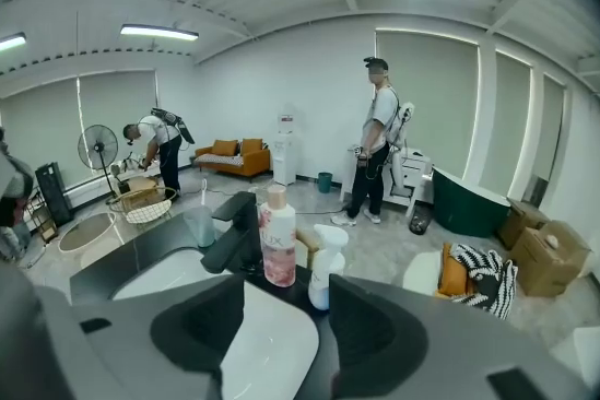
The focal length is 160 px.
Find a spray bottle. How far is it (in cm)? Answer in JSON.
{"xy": [328, 261], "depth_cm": 24.0}
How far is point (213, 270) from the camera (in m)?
0.23
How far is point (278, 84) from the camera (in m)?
2.51
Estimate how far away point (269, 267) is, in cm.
30.8
